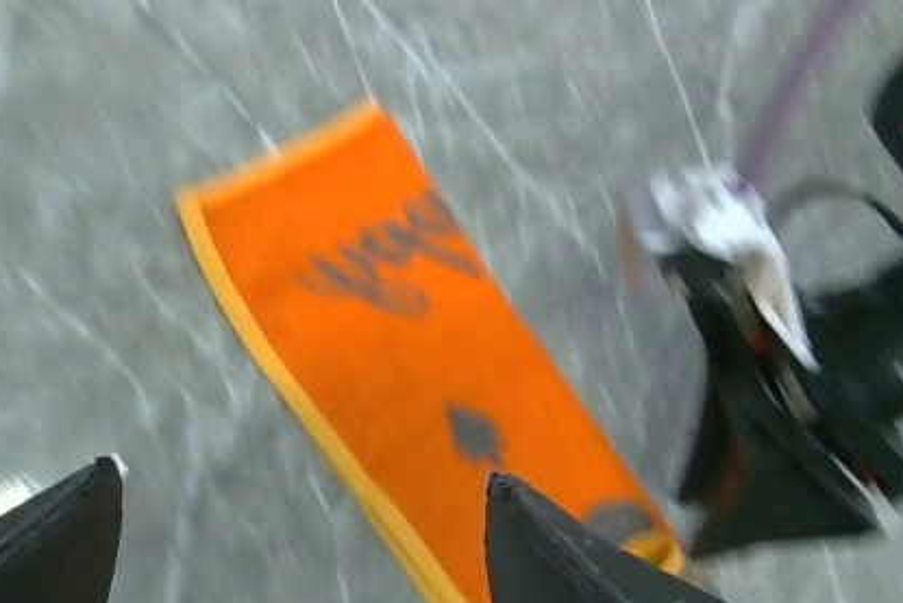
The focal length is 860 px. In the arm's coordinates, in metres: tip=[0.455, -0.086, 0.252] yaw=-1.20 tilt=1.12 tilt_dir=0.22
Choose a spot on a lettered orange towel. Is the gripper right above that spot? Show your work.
Lettered orange towel: at (368, 308)
Where the gripper would land: (160, 540)
Error right in the picture ≈ 0.092 m
Error up in the picture ≈ 0.112 m
Picture right, in the arm's axes = (cos(yaw), sin(yaw)) = (cos(-1.20), sin(-1.20)) = (0.362, -0.932)
Picture up, in the arm's axes = (-sin(yaw), cos(yaw)) = (0.932, 0.362)
Move = error right · picture right + error up · picture up = 0.092 · (0.362, -0.932) + 0.112 · (0.932, 0.362) = (0.138, -0.045) m
Goal = tip + move = (0.455, -0.086) + (0.138, -0.045) = (0.593, -0.131) m
Distance to move = √(0.138² + (-0.045)²) = 0.145 m
Lined up (within 0.02 m)? 0.145 ≥ 0.02, so no
